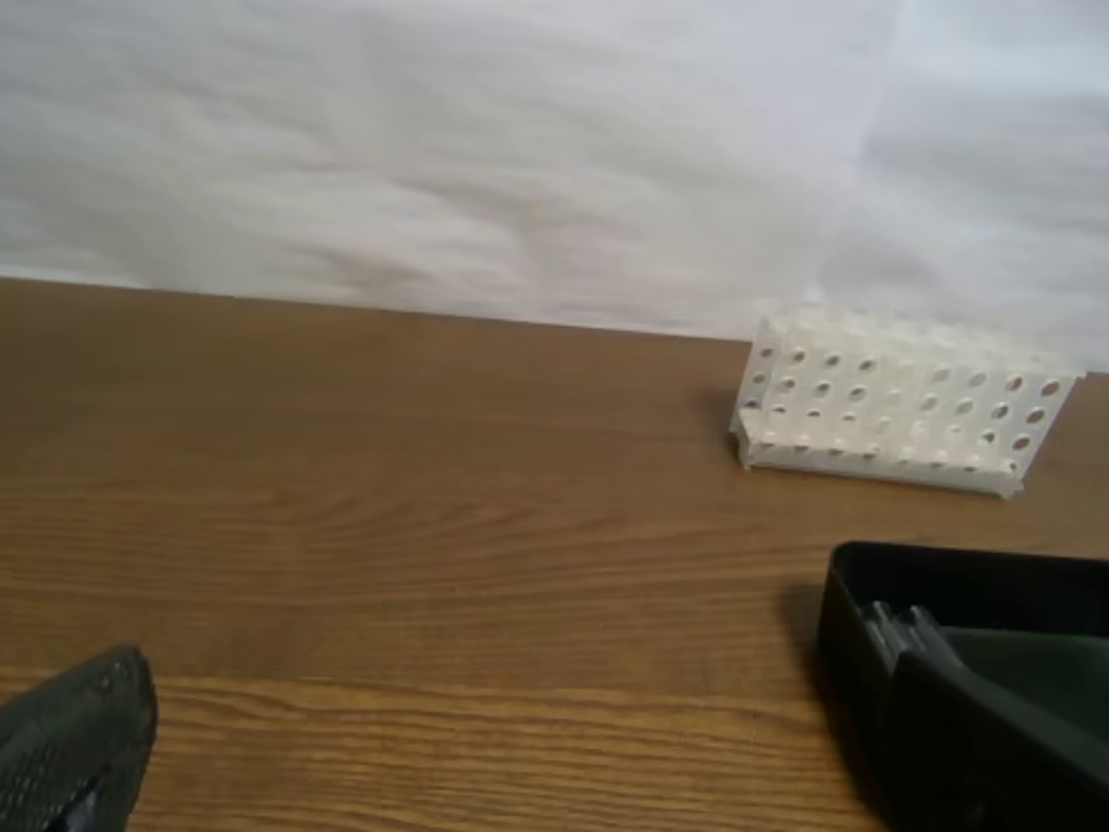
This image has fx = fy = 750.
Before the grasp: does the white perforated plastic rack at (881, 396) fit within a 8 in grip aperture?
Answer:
yes
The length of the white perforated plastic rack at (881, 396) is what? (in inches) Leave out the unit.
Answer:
7.5
